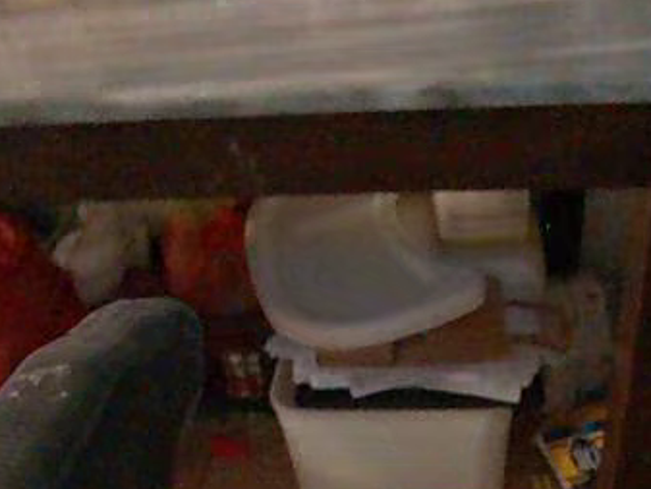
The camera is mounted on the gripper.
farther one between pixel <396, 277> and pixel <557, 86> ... pixel <396, 277>
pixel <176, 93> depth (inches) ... 22
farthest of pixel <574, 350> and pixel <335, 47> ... pixel <574, 350>
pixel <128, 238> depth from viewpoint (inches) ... 48
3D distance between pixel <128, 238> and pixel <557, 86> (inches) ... 33
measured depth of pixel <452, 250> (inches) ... 43
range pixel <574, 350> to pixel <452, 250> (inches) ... 9
